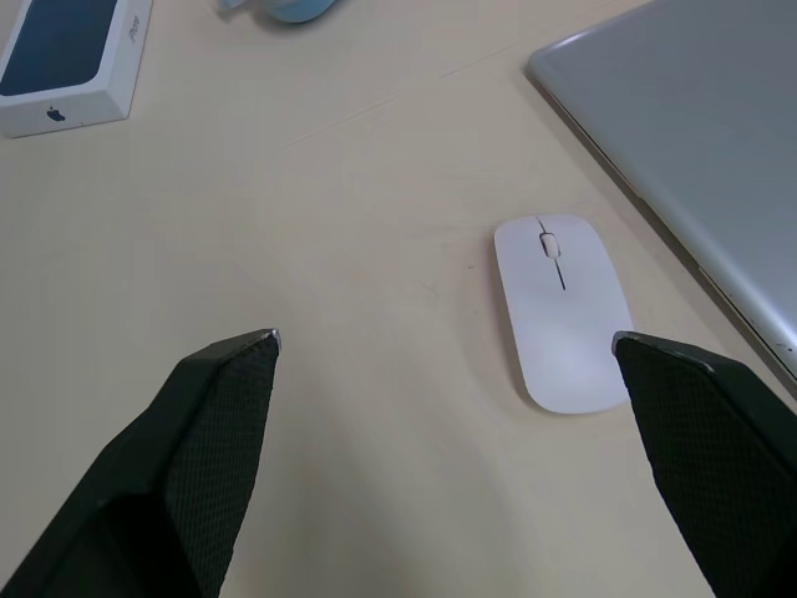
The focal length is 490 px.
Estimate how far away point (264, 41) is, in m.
0.388
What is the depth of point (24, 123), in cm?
35.5
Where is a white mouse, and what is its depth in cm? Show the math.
Location: (565, 299)
Edges: (512, 325), (626, 300)
Apparent span = √((626 − 512)² + (325 − 300)²) = 117 px
True span ≈ 5.3 cm
Depth = focal length × true span ÷ apparent span = 490 × 5.3 ÷ 117 = 22.2 cm
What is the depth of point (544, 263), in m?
0.240
